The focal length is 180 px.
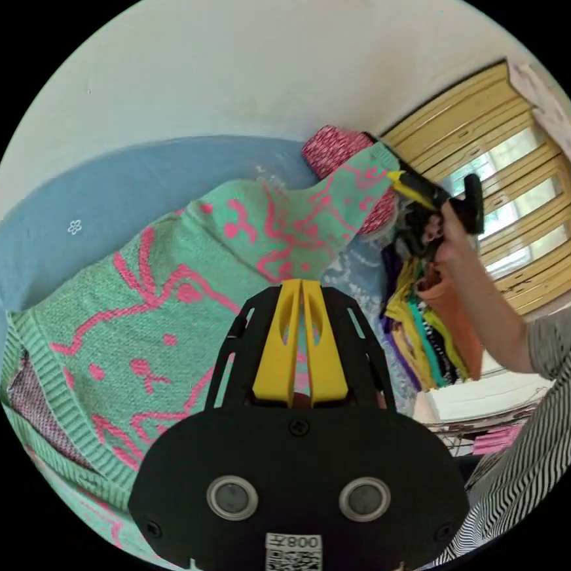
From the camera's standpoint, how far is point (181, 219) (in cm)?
21.3

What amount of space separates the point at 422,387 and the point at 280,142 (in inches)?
34.77

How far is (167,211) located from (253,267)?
146 mm

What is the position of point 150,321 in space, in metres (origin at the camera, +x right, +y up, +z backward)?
(-0.149, -0.039, -0.170)

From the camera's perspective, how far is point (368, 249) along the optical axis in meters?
0.521

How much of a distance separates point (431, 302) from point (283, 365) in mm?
422

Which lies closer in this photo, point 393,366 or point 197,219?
point 197,219

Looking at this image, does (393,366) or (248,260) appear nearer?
(248,260)

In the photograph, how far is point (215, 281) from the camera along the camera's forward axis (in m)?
0.222

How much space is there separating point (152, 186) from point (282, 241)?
220mm

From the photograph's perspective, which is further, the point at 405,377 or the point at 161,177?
the point at 405,377

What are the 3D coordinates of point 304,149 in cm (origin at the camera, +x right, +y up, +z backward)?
(5.0, 40.9, -46.6)

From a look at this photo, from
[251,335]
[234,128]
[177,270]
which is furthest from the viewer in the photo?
[234,128]

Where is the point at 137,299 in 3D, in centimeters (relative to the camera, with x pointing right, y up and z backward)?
(-16.0, -1.5, -16.2)

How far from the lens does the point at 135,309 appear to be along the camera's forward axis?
16.0cm

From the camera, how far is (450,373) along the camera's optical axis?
1.176 feet

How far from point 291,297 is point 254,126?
515mm

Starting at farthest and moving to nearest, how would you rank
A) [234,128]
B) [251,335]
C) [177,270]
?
[234,128] > [177,270] > [251,335]

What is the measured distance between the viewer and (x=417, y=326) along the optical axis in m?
0.377

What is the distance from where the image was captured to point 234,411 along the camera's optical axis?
0.051 metres

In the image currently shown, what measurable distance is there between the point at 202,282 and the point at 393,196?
24.75 inches

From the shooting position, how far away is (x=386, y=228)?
1.470ft

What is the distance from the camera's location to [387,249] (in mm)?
584
